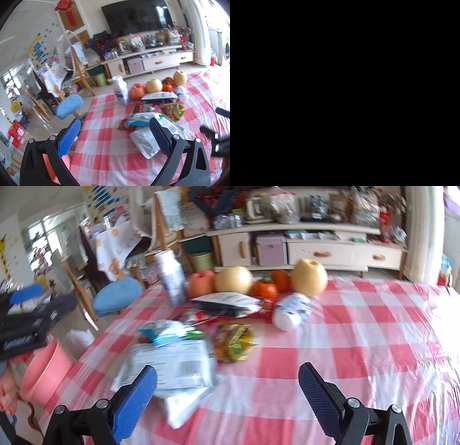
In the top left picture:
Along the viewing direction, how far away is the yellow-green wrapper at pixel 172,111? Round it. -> 25 cm.
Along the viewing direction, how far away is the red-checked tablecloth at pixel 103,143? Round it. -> 28 cm.
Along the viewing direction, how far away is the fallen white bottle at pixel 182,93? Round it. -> 29 cm.
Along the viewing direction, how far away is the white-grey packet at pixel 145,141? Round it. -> 19 cm.
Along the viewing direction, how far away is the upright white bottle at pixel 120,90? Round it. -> 35 cm.
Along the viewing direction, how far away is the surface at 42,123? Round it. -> 139 cm.
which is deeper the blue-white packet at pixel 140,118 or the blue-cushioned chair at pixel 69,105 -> The blue-cushioned chair.
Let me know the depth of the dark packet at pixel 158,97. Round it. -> 30 cm.
